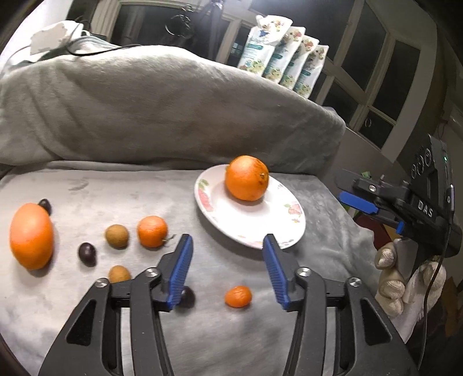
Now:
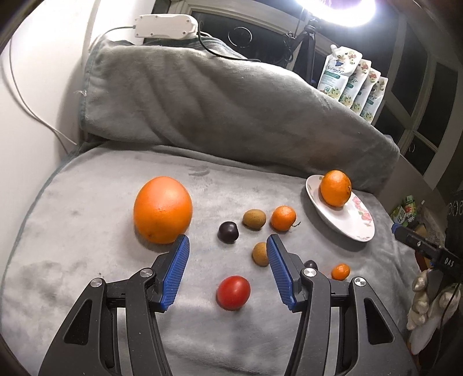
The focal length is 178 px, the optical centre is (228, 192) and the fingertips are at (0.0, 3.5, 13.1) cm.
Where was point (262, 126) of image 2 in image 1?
[135, 120]
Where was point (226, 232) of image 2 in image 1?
[83, 255]
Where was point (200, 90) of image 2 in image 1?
[66, 98]
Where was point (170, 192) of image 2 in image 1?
[25, 221]
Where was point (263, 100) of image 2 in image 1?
[129, 89]
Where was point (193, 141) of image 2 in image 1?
[77, 151]
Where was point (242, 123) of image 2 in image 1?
[113, 121]
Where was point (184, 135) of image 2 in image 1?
[68, 147]
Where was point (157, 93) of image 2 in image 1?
[39, 110]
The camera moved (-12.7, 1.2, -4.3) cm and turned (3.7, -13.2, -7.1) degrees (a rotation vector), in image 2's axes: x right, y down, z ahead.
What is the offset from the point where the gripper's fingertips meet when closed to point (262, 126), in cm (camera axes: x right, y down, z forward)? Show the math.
Same point in image 1: (135, 120)
Lens distortion: too large to triangulate
Depth by eye ≈ 29.1 cm
Right of the camera ≈ 5.9 cm
Down from the camera ≈ -11.5 cm
Offset = (right, down, depth) - fingertips = (5.9, -11.5, 29.1) - (0.0, 3.5, 13.1) = (5.9, -15.0, 16.0) cm
Would closing now pinch that exact spot? no
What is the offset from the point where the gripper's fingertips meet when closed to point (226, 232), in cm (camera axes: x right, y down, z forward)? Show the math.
Same point in image 1: (83, 255)
Lens distortion: too large to triangulate
Depth by eye ≈ 20.2 cm
Right of the camera = (x - centre x) · depth / focal length = (226 - 228) · 20.2 / 178 = -0.2 cm
Down from the camera = (y - centre y) · depth / focal length = (232 - 192) · 20.2 / 178 = 4.5 cm
Offset = (right, down, depth) - fingertips = (-0.2, 4.5, 20.2) - (0.0, 3.5, 13.1) = (-0.2, 1.0, 7.1) cm
Would closing now pinch that exact spot? no
